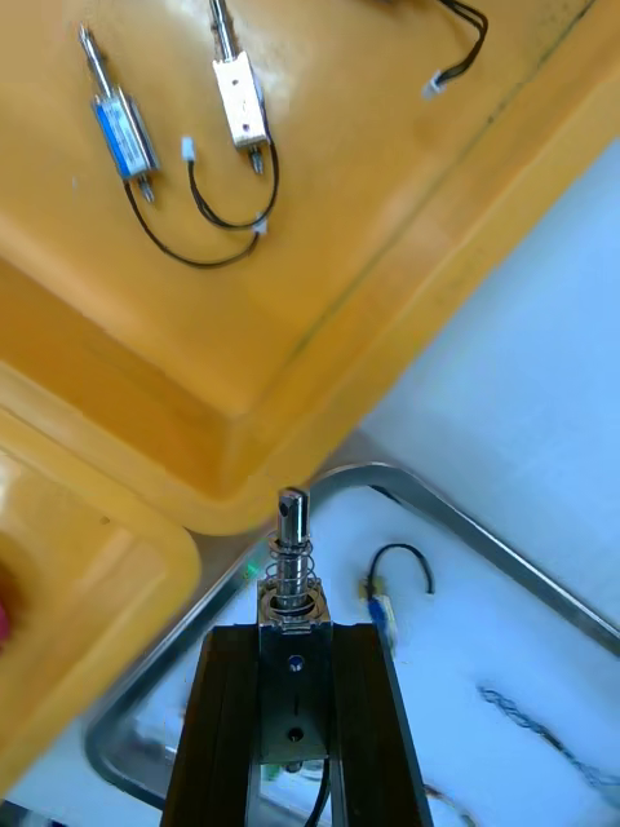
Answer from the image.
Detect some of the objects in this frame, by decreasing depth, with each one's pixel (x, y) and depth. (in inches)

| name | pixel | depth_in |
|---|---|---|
| metal tray | [142, 769] | 11.9 |
| yellow plastic tray | [89, 573] | 10.8 |
| black cable with connector | [371, 588] | 10.4 |
| yellow plastic tray | [203, 394] | 9.6 |
| black cable with connector | [206, 265] | 8.8 |
| black cable with connector | [204, 208] | 8.1 |

